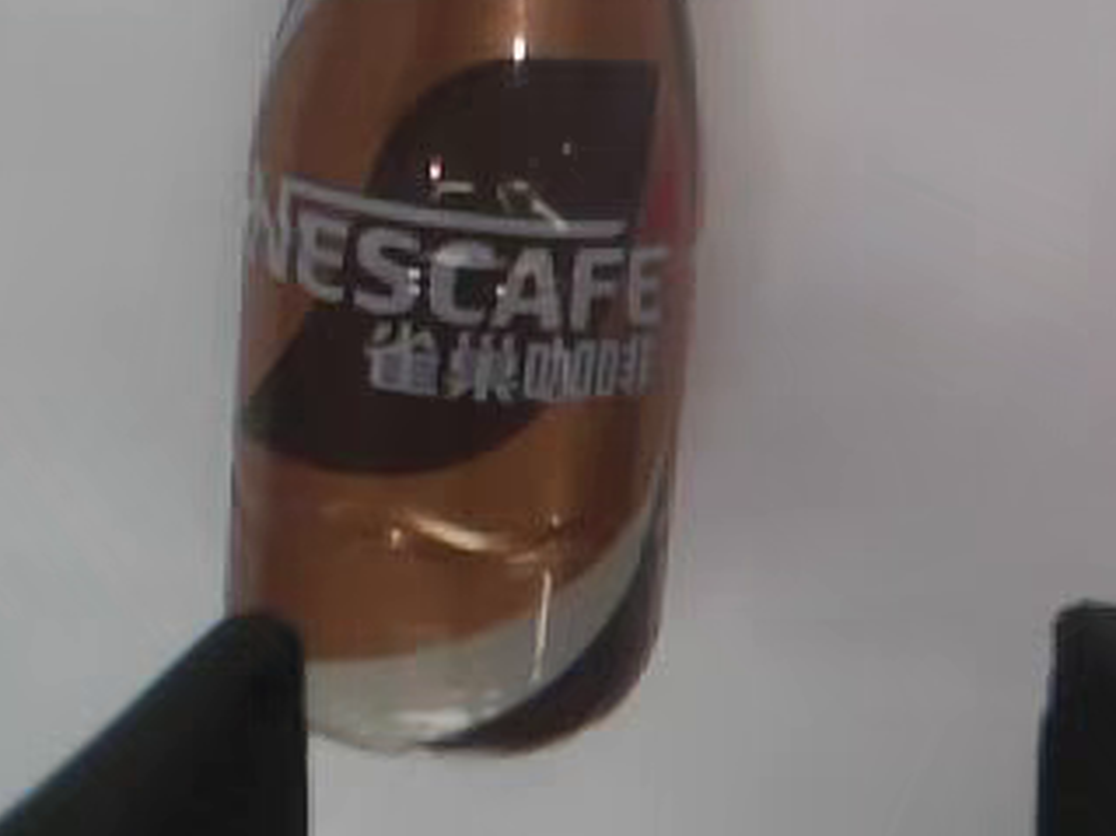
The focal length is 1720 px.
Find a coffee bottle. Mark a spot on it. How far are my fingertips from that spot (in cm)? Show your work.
Where the fingertips would meet: at (673, 735), depth ≈ 12.0 cm
Coffee bottle: at (474, 148), depth ≈ 18.9 cm
Forward = object depth − fingertip depth = 18.9 − 12.0 = 6.9 cm
Right of the fingertips ≈ -2.1 cm
Down from the fingertips ≈ -4.6 cm
Straight-line distance = √(forward² + right² + down²) = √(6.9² + (-2.1)² + (-4.6)²) = 8.6 cm
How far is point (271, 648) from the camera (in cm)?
11.1
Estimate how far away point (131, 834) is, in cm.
8.8
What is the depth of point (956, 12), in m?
0.239
